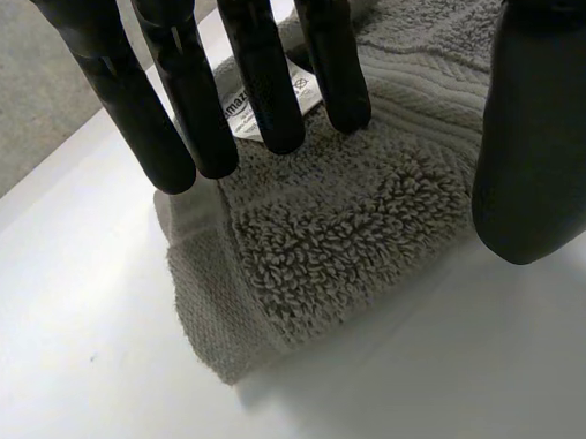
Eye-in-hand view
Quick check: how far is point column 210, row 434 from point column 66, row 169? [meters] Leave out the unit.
0.380
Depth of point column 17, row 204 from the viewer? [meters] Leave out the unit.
0.488
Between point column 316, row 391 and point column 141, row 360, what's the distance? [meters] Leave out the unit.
0.081
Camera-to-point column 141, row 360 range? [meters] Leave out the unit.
0.175
